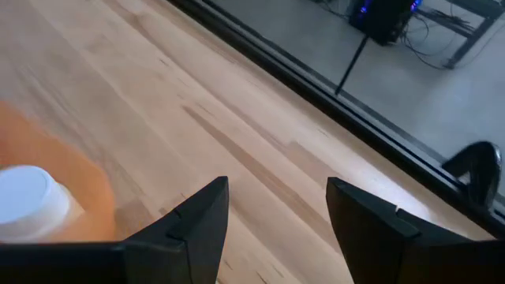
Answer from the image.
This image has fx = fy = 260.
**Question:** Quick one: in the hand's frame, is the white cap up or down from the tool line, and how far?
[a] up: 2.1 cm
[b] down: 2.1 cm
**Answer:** b

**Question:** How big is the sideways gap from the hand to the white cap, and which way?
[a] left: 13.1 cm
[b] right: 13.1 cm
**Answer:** a

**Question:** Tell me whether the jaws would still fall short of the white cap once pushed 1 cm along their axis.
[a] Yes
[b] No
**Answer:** a

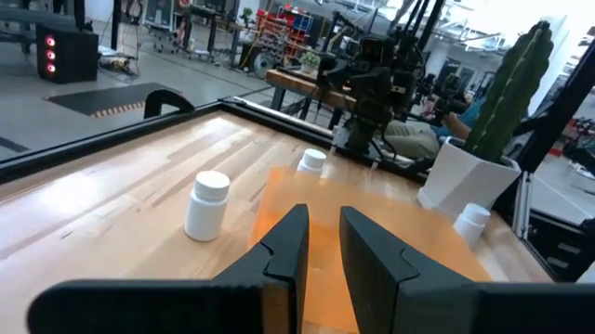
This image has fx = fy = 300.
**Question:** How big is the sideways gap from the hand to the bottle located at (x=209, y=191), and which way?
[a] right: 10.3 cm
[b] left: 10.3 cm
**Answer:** b

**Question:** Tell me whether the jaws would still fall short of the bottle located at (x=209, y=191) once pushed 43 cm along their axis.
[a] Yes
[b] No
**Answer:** b

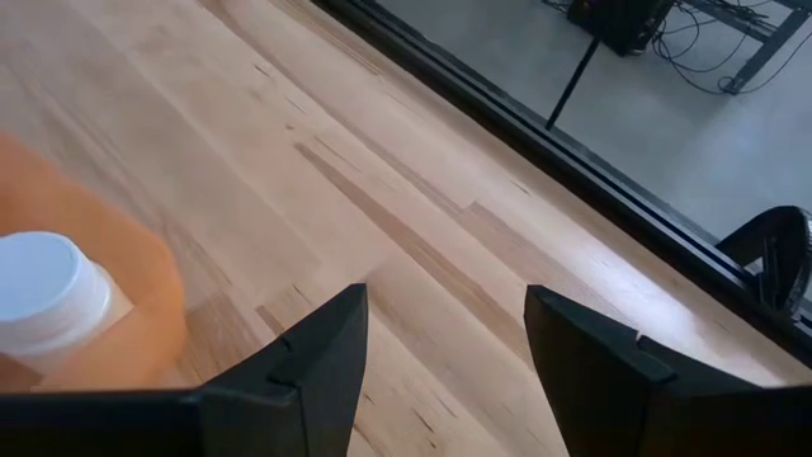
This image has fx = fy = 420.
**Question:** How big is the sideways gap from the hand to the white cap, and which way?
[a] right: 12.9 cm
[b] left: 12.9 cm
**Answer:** b

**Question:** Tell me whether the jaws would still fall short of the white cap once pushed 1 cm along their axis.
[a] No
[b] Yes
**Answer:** b

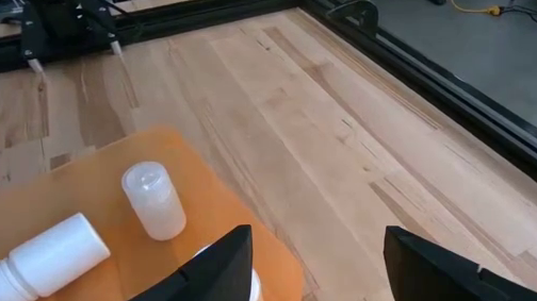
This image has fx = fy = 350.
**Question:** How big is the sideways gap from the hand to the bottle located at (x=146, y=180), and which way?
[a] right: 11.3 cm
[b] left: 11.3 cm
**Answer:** b

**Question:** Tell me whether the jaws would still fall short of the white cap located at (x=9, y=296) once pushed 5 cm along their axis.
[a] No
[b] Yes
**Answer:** b

